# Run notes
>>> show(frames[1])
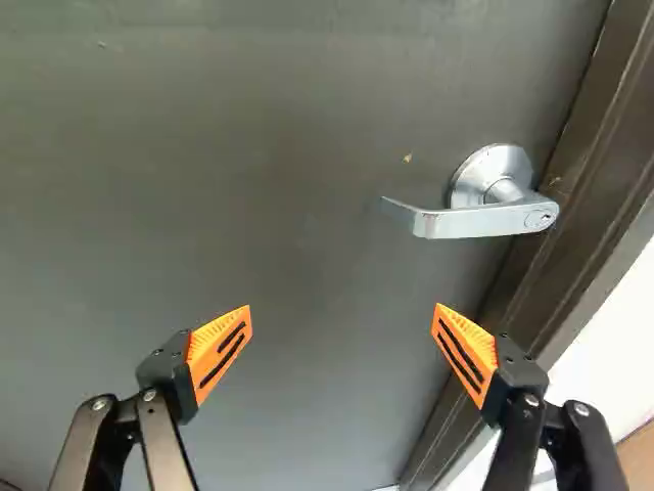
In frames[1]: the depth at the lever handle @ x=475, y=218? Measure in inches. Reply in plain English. The range from the camera to the lever handle @ x=475, y=218 is 7 inches.
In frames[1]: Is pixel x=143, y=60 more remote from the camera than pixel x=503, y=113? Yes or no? no
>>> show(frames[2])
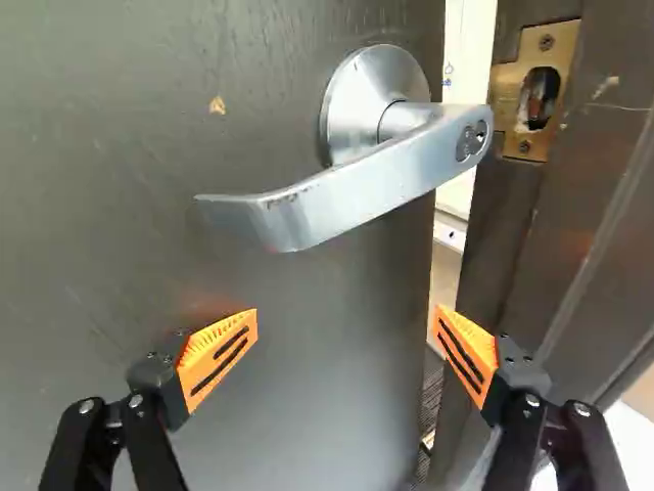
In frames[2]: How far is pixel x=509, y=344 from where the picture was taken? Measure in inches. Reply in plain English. The camera is separated from pixel x=509, y=344 by 5 inches.
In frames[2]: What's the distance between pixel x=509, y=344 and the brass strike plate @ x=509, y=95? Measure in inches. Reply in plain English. Straight-line distance, pixel x=509, y=344 to the brass strike plate @ x=509, y=95: 6 inches.
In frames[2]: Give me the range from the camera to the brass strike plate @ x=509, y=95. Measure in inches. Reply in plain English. Measured from the camera, the brass strike plate @ x=509, y=95 is 6 inches away.
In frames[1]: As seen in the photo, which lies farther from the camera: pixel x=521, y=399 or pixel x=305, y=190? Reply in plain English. Given pixel x=521, y=399 and pixel x=305, y=190, the farther one from the lens is pixel x=305, y=190.
